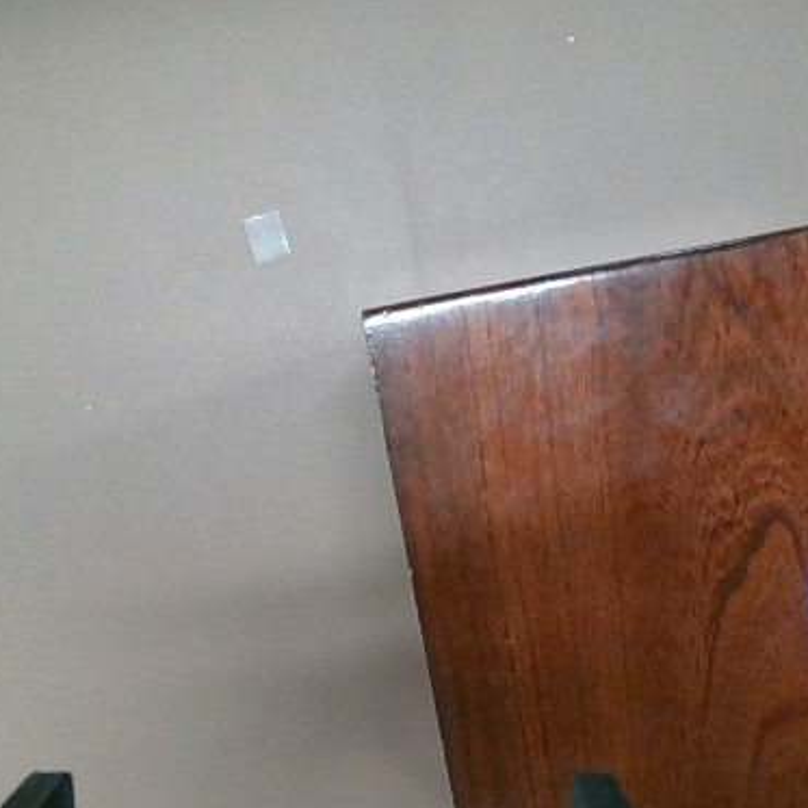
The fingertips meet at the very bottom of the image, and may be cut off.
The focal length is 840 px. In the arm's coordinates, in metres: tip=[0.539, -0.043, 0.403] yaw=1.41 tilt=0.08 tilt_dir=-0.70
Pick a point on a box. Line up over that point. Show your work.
Box: at (711, 609)
Going straight down, the gripper lands at: (384, 483)
Error right in the picture ≈ 0.148 m
Error up in the picture ≈ -0.025 m
Picture right, in the arm's axes = (cos(yaw), sin(yaw)) = (cos(1.41), sin(1.41)) = (0.160, 0.987)
Picture up, in the arm's axes = (-sin(yaw), cos(yaw)) = (-0.987, 0.160)
Move = error right × picture right + error up × picture up = 0.148 × (0.160, 0.987) + (-0.025) × (-0.987, 0.160) = (0.048, 0.142) m
New position = tip + move = (0.539, -0.043) + (0.048, 0.142) = (0.587, 0.099) m
Distance to move = √(0.048² + 0.142²) = 0.150 m
Lined up before moving (within 0.02 m)? 0.150 ≥ 0.02, so no
